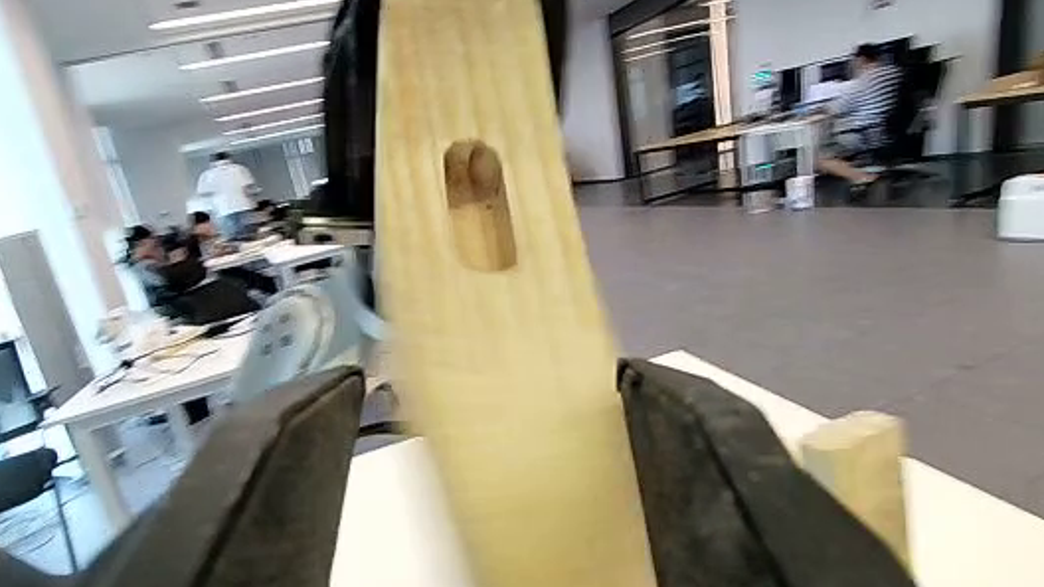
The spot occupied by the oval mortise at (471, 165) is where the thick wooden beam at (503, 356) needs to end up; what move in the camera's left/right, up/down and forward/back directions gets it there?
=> Left by 0.7 cm; up by 3.8 cm; forward by 1.9 cm.
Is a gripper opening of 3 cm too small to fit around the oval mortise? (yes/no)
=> No.
